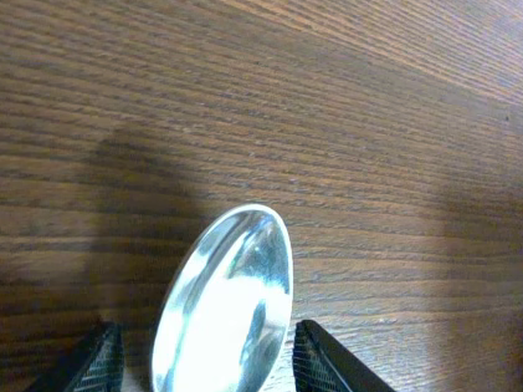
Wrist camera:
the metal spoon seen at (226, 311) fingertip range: 0.9 centimeters
